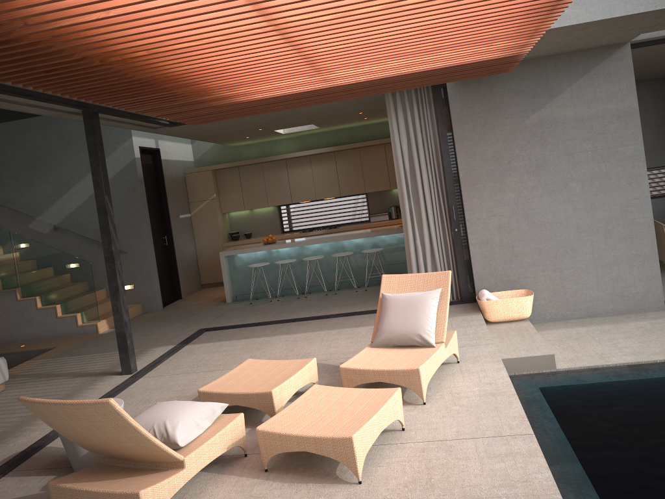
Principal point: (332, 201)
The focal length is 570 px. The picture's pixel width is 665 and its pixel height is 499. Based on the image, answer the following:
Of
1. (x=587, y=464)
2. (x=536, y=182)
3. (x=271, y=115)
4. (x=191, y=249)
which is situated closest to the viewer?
(x=587, y=464)

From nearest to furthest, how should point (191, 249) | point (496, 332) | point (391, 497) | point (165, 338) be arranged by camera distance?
point (391, 497), point (496, 332), point (165, 338), point (191, 249)

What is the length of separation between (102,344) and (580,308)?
21.2 feet

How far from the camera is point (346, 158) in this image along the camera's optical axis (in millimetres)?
11908

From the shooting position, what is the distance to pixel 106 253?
6314mm

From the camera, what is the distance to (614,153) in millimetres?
6957

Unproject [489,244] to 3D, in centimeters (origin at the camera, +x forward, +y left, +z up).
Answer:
(723, -198, -55)

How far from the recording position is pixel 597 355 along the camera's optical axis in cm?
576

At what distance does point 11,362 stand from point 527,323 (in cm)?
737

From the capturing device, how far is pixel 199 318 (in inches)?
354

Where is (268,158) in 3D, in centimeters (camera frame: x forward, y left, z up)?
(1193, 133, 88)

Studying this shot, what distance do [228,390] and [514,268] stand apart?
4160mm

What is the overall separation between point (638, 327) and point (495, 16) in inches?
168

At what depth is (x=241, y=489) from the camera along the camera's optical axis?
11.4 feet

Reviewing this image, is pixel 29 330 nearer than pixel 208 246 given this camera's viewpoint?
Yes

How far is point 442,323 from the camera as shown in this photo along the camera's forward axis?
5.02 meters

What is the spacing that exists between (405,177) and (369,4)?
4.55 metres

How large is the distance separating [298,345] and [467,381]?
2.41m

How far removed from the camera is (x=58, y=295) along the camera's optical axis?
9.09m

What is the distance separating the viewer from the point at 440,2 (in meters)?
3.59

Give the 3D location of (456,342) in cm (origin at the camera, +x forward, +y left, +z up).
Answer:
(520, -113, -127)

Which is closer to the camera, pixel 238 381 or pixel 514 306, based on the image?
pixel 238 381
